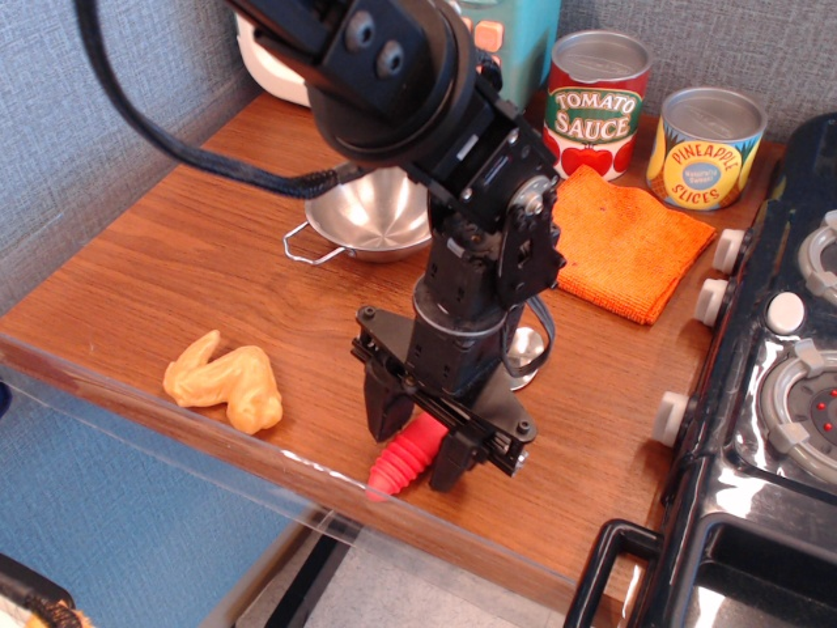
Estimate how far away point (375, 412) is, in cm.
39.0
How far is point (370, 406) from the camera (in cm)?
39.0
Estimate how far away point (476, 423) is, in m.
0.35
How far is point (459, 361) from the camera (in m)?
0.33
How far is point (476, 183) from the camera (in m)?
0.25
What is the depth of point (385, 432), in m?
0.40
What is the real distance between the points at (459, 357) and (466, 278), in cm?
4.2
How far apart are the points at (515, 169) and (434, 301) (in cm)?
8.3
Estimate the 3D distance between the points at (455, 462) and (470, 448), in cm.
1.6
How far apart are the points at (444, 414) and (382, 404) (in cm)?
3.2
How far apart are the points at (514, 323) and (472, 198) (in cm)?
11.7
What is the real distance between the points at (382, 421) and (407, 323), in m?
0.05
